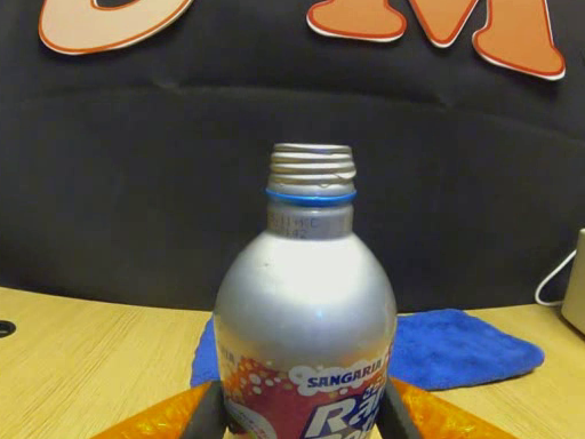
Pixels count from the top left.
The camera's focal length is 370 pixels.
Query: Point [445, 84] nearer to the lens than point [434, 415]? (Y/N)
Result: N
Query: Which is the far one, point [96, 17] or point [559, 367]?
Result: point [96, 17]
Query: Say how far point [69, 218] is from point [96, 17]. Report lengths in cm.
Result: 29.9 cm
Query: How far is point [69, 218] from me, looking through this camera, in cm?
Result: 39.7 cm
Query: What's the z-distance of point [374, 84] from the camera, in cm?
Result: 37.4 cm
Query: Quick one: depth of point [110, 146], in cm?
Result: 38.1 cm
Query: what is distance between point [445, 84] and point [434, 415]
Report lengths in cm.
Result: 39.9 cm
